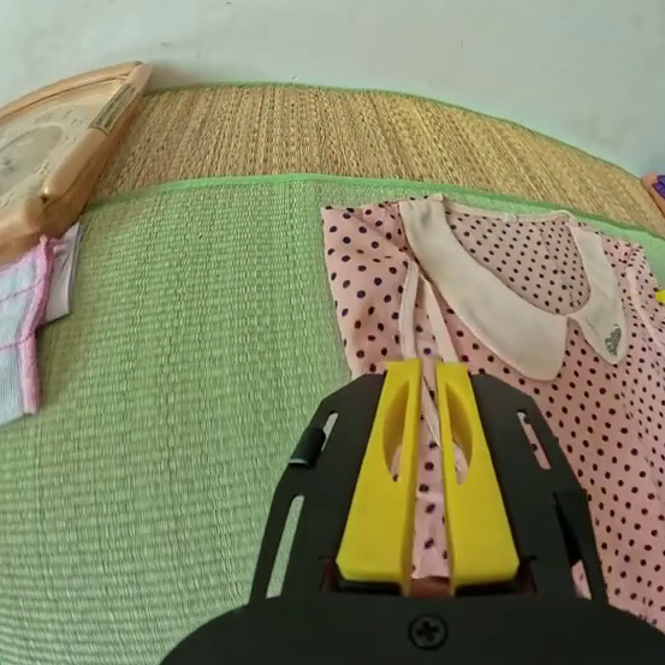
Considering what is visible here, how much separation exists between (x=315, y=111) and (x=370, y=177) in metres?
0.195

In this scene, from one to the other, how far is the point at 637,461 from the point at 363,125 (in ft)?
1.968

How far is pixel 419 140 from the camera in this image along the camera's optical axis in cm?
49.6

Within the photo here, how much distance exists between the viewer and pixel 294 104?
0.507 m

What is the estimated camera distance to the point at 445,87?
1.874 feet

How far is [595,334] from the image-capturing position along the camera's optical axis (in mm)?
326

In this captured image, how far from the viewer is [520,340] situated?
0.300 metres

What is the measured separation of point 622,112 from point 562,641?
3.532ft

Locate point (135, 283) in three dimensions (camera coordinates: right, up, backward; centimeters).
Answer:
(-19.1, 5.0, -30.5)

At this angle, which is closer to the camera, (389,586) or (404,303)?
(389,586)

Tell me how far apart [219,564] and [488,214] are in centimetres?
48.0

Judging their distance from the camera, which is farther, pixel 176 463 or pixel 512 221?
pixel 512 221

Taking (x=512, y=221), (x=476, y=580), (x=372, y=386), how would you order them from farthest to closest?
1. (x=512, y=221)
2. (x=372, y=386)
3. (x=476, y=580)

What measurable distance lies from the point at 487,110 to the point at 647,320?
562mm

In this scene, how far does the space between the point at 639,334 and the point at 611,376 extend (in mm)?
124

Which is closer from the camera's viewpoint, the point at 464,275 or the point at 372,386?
the point at 372,386

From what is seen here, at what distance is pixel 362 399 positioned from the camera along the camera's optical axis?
104mm

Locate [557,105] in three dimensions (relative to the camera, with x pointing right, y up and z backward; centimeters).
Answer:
(47.4, 56.5, -58.0)

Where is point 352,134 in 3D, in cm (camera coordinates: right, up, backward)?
(1.5, 30.2, -47.7)

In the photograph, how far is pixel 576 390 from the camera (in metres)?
0.279

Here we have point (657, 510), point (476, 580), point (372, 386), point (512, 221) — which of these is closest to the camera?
point (476, 580)

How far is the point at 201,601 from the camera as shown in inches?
7.07

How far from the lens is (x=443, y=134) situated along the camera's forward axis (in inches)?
20.64
